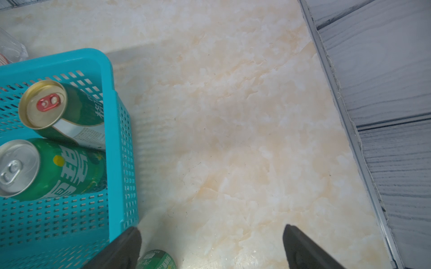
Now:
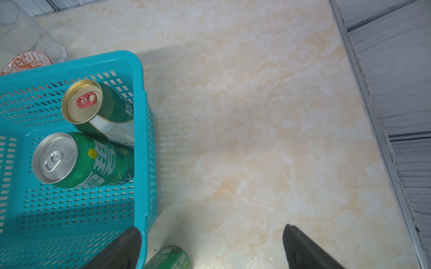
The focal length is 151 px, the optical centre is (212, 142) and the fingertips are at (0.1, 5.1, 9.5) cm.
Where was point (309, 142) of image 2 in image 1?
[286, 136]
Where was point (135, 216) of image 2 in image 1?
[110, 224]
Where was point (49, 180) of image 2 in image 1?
[7, 193]
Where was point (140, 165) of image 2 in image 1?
[113, 170]
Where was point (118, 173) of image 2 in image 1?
[92, 180]
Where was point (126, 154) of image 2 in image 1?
[101, 159]
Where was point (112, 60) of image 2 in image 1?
[76, 59]
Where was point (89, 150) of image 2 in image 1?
[54, 157]
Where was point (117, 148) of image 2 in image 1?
[90, 153]
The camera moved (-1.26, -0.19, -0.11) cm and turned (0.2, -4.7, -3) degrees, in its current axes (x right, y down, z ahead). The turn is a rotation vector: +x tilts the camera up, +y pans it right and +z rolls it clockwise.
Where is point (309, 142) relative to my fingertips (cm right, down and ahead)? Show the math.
Same point in image 1: (286, 136)
Lens distortion: small
Without the rotation = (286, 136) rotated by (-0.2, 4.7, 3) degrees = (302, 141)
Parallax in x = 302 − 309 = -7 px, too small to triangulate
Depth by eye ≈ 25.2 cm
Right of the camera = (x − centre x) × depth / focal length = (309 − 212) × 25.2 / 151 = 16.2 cm
Down from the camera = (y − centre y) × depth / focal length = (142 − 142) × 25.2 / 151 = 0.0 cm
Offset = (right, down, depth) − fingertips = (16.2, 0.0, 25.2) − (0.1, 5.1, 9.5) = (16.1, -5.1, 15.7) cm
Would the fingertips close on that exact spot? no
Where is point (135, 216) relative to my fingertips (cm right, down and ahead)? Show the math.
Same point in image 1: (110, 224)
Lens distortion: small
Without the rotation = (110, 224) rotated by (-0.2, 4.7, 3) degrees = (123, 216)
Parallax in x = 123 − 135 = -12 px
Pixels from centre = 123 − 212 = -89 px
Depth = (focal length × move right − pixels from centre × move ahead) / parallax = (151 × (-1.26) − (-89) × (-0.11)) / (-12) = (-190.26 − 9.79) / (-12) = -200.05 / (-12) = 16.7 cm
Right of the camera ≈ -8.5 cm
Down from the camera ≈ 7.7 cm
Offset = (right, down, depth) − fingertips = (-8.5, 7.7, 16.7) − (0.1, 5.1, 9.5) = (-8.6, 2.6, 7.2) cm
Would the fingertips close on that exact spot? no
